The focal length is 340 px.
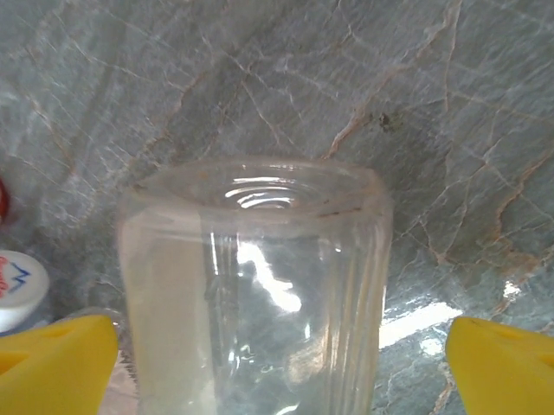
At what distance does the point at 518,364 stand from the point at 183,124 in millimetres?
126

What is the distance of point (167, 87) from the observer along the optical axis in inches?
5.21

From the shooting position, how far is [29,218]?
0.565ft

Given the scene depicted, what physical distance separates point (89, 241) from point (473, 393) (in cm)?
16.4

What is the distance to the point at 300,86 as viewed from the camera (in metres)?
0.117

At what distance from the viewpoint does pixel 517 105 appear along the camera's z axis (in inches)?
3.87

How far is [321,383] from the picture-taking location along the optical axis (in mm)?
135

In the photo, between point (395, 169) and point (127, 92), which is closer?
point (395, 169)

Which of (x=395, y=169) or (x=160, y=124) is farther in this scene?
(x=160, y=124)

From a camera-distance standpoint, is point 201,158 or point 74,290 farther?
point 74,290

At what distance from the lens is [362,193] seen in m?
0.118

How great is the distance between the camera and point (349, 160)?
0.117 meters

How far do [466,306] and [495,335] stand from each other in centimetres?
3.9

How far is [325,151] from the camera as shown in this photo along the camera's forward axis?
0.389ft

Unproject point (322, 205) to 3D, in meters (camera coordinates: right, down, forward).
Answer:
(0.015, 0.000, 0.122)

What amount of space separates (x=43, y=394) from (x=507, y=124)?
0.134 metres

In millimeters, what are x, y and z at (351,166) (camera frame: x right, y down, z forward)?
(24, -13, 117)
